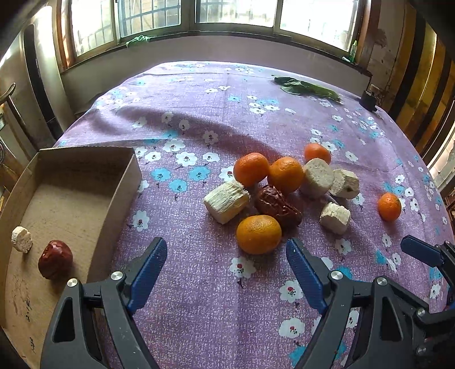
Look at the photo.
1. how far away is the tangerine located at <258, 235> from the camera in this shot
117 mm
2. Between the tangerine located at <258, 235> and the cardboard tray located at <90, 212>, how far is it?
165 mm
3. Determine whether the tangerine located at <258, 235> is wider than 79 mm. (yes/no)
no
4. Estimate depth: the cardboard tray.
140 mm
